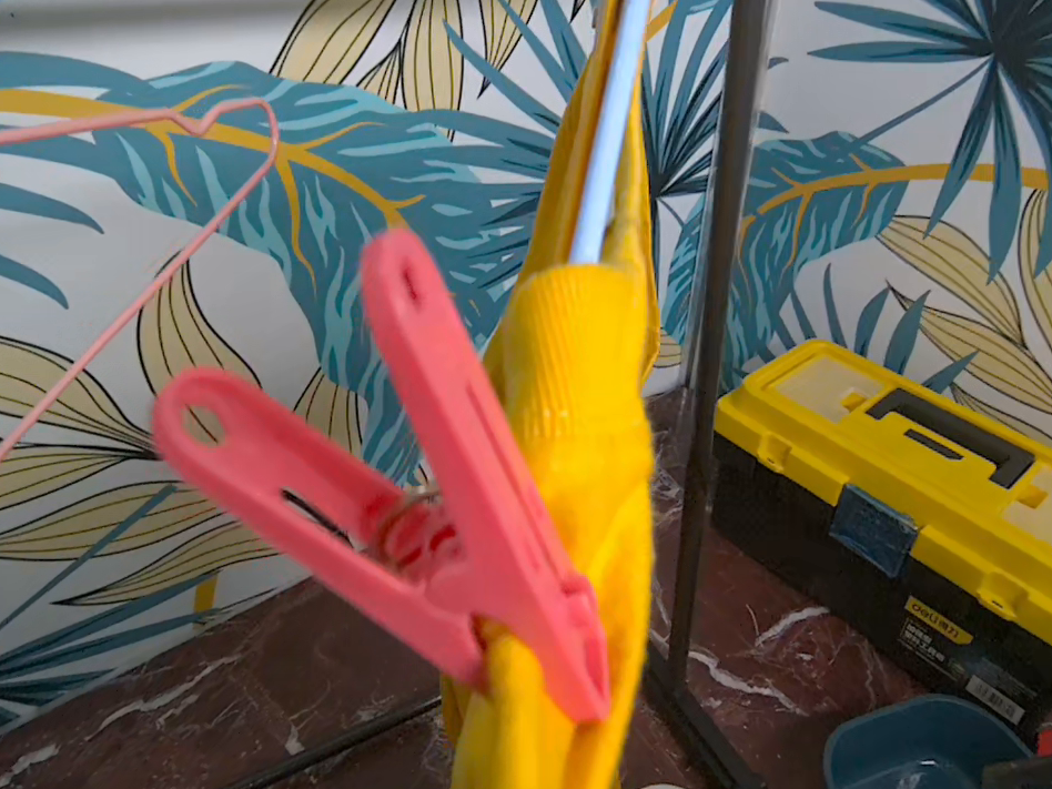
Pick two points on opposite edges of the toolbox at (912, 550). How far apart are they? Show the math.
Actual span ≈ 21.9 cm
Edge pixels: (867, 636), (984, 416)
Span in the image = √((984 − 867)² + (636 − 416)²) = 249 px
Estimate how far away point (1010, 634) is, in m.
0.585
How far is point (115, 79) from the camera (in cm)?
50.2
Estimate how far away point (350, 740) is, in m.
0.616
